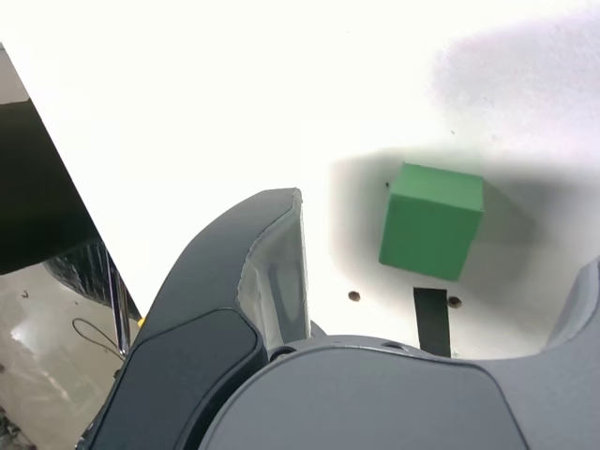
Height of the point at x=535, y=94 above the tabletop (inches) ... 0.0
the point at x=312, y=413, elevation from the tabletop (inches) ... 6.4
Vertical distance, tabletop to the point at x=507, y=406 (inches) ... 6.0
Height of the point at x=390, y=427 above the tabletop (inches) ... 6.4
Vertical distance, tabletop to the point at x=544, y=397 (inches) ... 5.9
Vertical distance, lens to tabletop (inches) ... 7.5
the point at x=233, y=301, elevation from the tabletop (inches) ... 5.7
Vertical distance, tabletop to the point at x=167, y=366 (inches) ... 6.3
